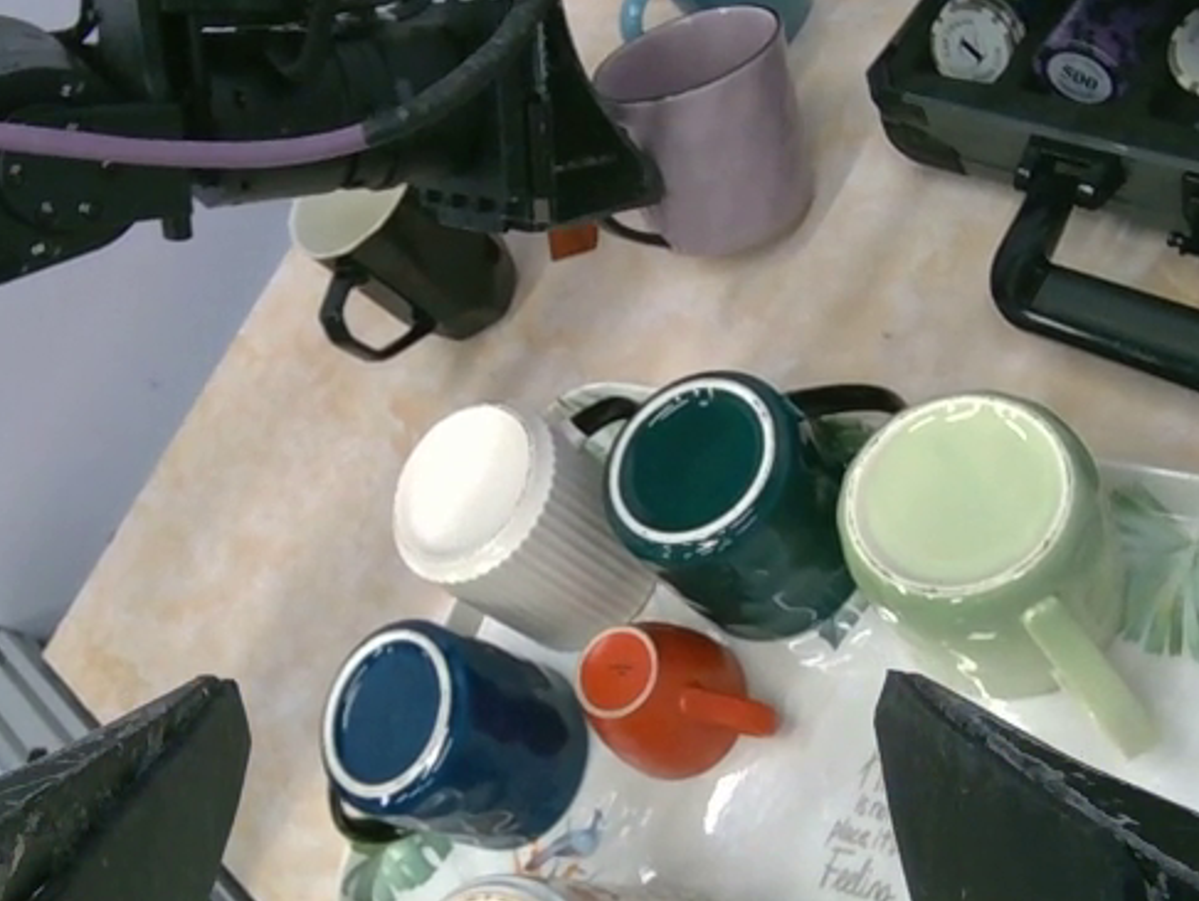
After exchanging the two side halves of this picture, would the right half contain the light green mug located at (975, 514)? Answer: No.
If objects were handed over in order from the top of the image to the bottom, which of the light green mug located at (975, 514) or the small orange mug located at (669, 707) would be handed over first? Answer: The light green mug.
Camera's view: is rightward or leftward the way to push the light green mug located at (975, 514) so it ends up touching the small orange mug located at (669, 707)? Answer: Leftward.
